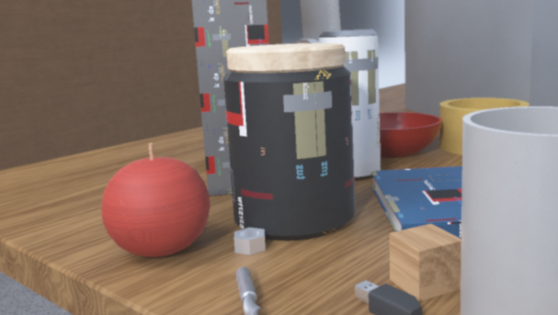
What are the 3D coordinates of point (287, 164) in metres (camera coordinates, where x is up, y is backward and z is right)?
(-0.005, -0.345, 0.005)

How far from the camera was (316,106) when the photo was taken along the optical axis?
1.112 feet

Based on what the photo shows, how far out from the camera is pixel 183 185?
0.333m

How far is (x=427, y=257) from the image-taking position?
27.0 centimetres

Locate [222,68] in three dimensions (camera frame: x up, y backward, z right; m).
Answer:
(0.073, -0.445, -0.047)

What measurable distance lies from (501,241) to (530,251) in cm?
1.1

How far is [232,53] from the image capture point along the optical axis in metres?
0.352

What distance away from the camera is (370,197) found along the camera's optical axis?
1.441ft

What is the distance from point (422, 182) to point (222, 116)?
173mm

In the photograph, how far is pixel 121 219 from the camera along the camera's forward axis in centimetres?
32.5

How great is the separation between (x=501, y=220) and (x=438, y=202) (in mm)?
172

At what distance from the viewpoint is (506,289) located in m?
0.211

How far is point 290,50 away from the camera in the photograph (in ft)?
1.088

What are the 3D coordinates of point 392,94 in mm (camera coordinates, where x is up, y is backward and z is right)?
(125, -1046, 224)

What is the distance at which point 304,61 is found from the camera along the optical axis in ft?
1.095
